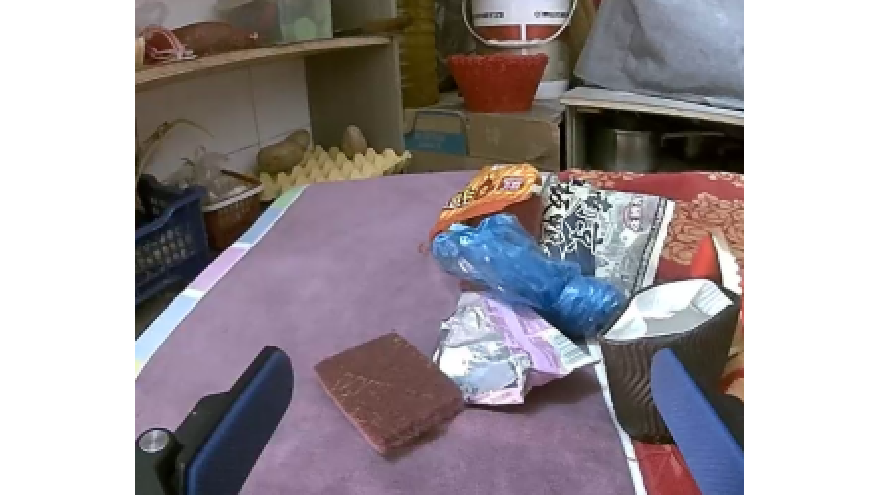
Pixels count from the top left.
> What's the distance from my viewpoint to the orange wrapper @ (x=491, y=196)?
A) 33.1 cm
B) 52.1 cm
A
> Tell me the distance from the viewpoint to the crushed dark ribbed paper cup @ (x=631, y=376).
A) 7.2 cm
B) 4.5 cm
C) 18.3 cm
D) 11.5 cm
C
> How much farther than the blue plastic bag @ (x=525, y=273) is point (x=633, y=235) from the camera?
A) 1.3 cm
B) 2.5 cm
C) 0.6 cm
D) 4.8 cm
D
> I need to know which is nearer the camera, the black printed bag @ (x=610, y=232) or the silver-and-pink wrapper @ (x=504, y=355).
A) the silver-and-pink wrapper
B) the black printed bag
A
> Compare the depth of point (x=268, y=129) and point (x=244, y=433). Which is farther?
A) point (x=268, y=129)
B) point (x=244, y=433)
A
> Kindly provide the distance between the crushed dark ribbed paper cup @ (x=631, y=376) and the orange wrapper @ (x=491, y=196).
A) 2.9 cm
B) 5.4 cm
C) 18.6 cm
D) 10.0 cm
C
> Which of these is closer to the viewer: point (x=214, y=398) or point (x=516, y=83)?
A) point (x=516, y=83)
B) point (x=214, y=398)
B
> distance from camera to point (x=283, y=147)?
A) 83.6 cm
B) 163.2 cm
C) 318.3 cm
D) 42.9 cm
A
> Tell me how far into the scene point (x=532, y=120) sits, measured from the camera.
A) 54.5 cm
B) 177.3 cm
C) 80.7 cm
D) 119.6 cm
C
